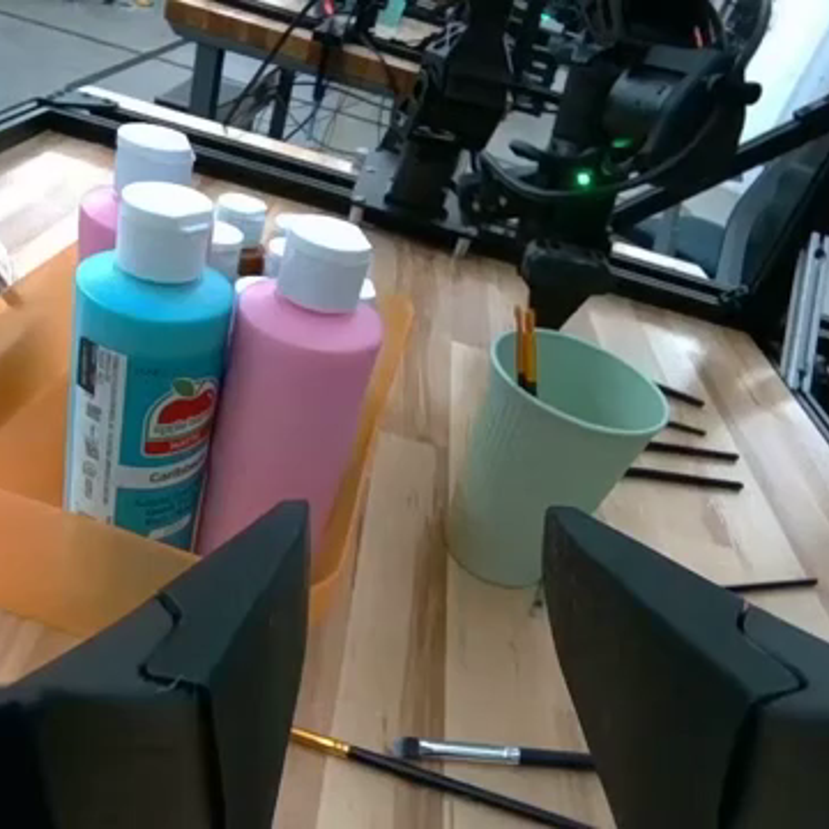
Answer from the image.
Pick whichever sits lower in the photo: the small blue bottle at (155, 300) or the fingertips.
the fingertips
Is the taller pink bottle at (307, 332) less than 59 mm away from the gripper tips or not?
no
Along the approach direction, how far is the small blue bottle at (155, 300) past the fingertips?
roughly 12.4 cm
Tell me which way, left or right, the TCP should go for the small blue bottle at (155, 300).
left
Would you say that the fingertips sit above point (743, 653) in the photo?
yes
